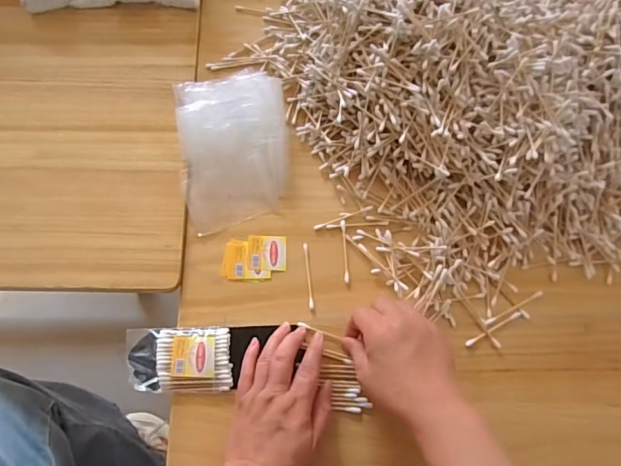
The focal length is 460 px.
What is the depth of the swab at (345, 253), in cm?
51.0
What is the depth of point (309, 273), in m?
0.499
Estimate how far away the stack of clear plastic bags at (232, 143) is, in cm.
54.5
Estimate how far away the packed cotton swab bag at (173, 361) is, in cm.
46.6
